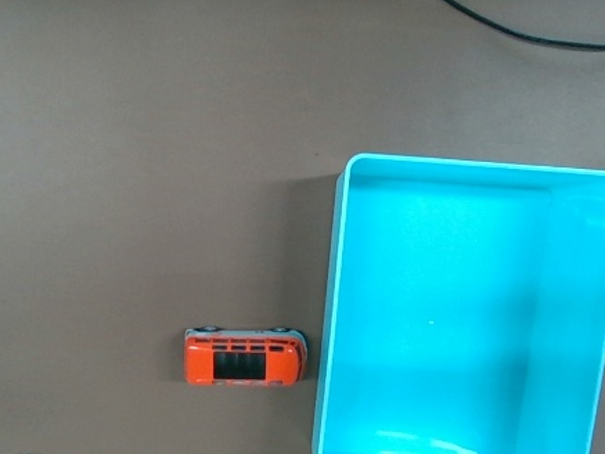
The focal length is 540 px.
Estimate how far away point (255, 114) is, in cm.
52.8
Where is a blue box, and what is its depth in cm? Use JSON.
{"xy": [475, 271], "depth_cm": 54.7}
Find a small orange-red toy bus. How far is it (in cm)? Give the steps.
Pixel: (219, 356)
Edges: (184, 355), (306, 355)
Apparent size = 306 - 184 = 122 px
True size ~ 11.8 cm
Depth = focal length * true size / apparent size = 540 * 11.8 / 122 = 52.2 cm
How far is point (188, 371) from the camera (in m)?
0.516
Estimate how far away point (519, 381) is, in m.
0.561
